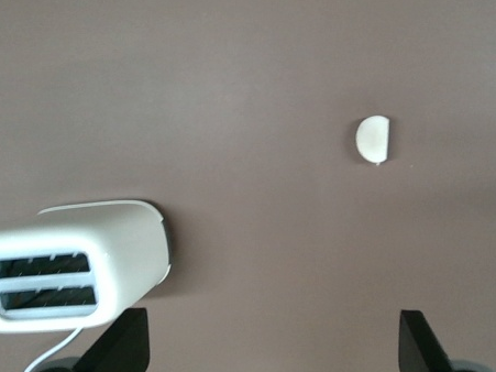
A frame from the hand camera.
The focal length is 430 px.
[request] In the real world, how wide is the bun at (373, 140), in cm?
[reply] Something like 4.5 cm.
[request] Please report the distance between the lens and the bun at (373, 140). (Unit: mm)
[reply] Somewhere near 590 mm.
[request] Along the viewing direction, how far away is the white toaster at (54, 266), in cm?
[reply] It's roughly 56.0 cm from the lens.
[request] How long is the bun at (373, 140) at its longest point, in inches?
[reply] Somewhere around 2.6 in.
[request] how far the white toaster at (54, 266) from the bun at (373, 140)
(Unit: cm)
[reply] roughly 46.0 cm
